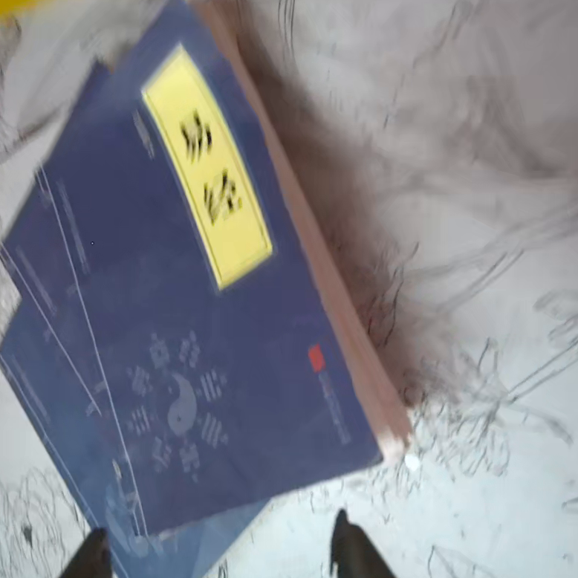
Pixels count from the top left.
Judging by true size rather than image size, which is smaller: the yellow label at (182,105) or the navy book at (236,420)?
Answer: the yellow label
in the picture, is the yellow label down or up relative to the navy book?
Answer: up
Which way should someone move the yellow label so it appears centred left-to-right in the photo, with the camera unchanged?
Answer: right
